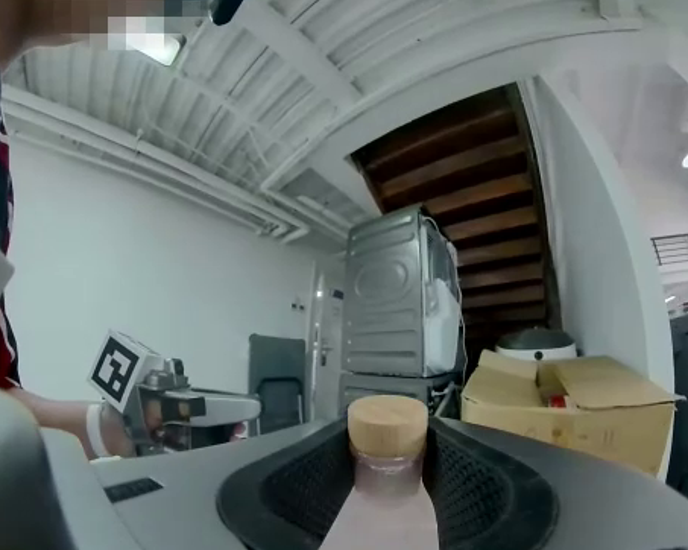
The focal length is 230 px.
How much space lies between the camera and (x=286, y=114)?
1.640 metres

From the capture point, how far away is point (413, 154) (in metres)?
1.606

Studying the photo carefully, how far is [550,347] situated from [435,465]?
145.8 centimetres

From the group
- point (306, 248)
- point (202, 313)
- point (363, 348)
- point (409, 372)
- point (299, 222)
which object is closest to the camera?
point (409, 372)

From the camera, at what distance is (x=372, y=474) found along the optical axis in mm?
72

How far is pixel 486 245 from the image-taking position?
1812 millimetres

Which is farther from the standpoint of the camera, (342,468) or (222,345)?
(222,345)

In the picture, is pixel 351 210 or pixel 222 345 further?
pixel 351 210

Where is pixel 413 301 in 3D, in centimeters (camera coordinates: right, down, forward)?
(30.8, 11.7, 97.9)

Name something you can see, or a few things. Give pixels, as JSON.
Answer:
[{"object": "pale pink bottle", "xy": [377, 544]}]

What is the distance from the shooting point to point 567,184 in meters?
0.931

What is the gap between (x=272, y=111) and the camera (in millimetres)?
1620

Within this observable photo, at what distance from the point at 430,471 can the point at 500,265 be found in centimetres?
230.8

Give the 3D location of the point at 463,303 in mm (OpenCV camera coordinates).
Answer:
(1282, 290, 2224)

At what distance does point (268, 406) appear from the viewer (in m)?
1.976

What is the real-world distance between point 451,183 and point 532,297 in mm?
1361

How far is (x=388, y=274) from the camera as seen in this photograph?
111.7 centimetres

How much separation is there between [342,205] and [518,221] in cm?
177.7
